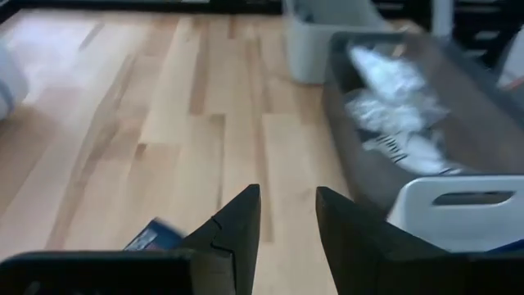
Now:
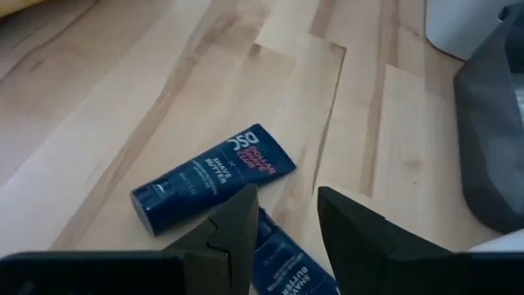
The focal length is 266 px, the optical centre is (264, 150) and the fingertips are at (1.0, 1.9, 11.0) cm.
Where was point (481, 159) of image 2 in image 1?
[353, 169]
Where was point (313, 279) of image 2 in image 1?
out of view
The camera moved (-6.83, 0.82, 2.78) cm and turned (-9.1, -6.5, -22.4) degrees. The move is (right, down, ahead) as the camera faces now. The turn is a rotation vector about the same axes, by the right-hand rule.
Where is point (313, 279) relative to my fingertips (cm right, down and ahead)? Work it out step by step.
In image 1: out of view, so can't triangulate
Estimated depth ≈ 14.4 cm
Right of the camera = (x - centre x) × depth / focal length = (313 - 264) × 14.4 / 266 = 2.7 cm
Down from the camera = (y - centre y) × depth / focal length = (279 - 150) × 14.4 / 266 = 7.0 cm
From the fingertips = (right, down, depth) - fingertips = (2.7, 7.0, 14.4) - (1.0, 1.9, 11.0) = (1.7, 5.1, 3.4) cm
Is that point where the fingertips would close? no
